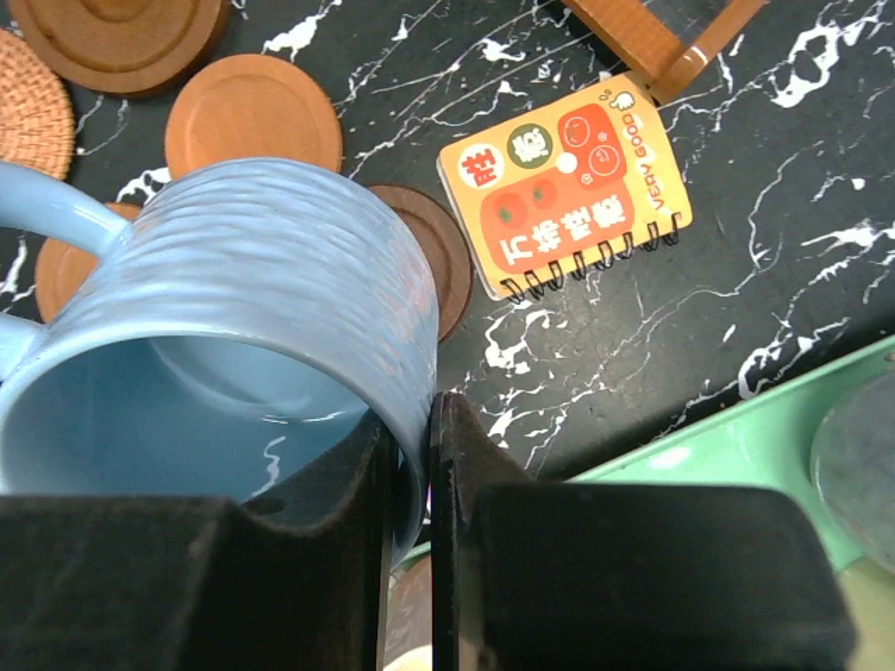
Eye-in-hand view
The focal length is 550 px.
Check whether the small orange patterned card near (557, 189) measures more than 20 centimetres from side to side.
no

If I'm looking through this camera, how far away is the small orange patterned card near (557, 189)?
It's 10.4 inches away.

